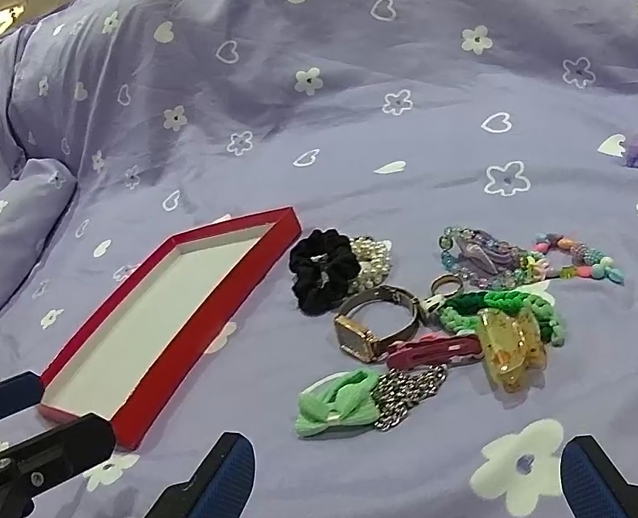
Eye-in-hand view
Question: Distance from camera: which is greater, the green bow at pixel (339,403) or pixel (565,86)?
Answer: Pixel (565,86).

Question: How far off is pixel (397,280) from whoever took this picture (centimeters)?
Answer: About 34.2 cm.

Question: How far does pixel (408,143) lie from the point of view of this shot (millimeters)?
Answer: About 526 mm.

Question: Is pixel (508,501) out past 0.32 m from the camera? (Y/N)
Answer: N.

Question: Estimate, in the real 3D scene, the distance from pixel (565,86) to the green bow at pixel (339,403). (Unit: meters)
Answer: About 0.489 m.

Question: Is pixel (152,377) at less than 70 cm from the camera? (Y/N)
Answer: Y.

